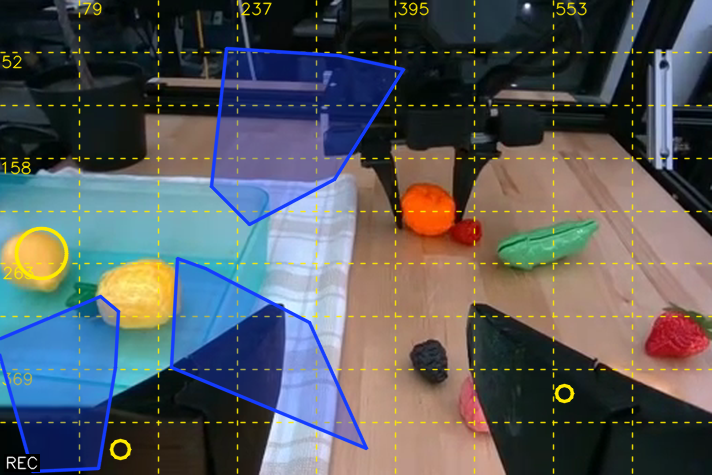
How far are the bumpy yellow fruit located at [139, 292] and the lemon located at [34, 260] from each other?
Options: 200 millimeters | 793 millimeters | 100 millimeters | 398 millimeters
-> 100 millimeters
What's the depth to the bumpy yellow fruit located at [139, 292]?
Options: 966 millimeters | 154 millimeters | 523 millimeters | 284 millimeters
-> 284 millimeters
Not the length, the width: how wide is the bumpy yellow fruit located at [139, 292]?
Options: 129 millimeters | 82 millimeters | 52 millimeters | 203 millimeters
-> 52 millimeters
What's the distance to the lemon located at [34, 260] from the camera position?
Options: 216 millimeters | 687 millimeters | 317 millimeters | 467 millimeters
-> 317 millimeters
